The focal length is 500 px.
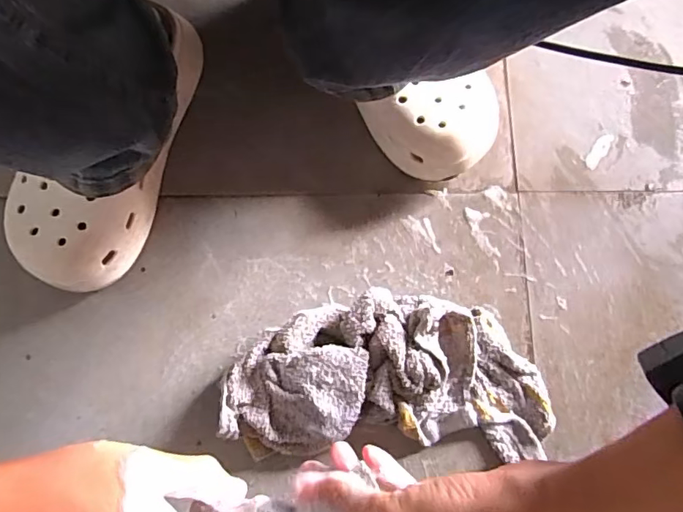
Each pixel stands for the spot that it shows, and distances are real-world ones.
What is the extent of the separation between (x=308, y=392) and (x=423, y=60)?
243 millimetres

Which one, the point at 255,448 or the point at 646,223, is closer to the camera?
the point at 255,448

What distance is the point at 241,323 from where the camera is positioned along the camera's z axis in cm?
42.6

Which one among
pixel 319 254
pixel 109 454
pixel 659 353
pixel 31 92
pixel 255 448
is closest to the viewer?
pixel 659 353

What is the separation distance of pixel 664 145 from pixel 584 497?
399 mm

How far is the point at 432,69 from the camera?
0.31 m

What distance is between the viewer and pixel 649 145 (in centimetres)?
46.1

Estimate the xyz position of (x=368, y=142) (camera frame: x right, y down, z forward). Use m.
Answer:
(0.025, -0.106, 0.469)

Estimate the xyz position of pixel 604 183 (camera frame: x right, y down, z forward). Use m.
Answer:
(0.241, -0.066, 0.459)

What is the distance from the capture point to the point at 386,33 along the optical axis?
328 millimetres

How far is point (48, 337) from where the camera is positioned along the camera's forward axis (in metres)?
0.42

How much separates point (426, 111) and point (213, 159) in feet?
0.66

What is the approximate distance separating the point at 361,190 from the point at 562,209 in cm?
18.1

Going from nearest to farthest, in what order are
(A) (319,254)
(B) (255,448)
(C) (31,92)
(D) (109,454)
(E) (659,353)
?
(E) (659,353) < (D) (109,454) < (C) (31,92) < (B) (255,448) < (A) (319,254)

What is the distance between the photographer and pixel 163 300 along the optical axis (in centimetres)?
43.1

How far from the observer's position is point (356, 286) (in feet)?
1.43

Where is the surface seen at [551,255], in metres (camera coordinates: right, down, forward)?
(0.185, 0.000, 0.441)

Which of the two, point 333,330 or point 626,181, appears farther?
point 626,181

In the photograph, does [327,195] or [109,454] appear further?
[327,195]

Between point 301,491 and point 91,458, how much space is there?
0.336ft

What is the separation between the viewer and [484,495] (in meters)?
0.20

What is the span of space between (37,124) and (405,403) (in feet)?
1.00

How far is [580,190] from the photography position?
17.97 inches
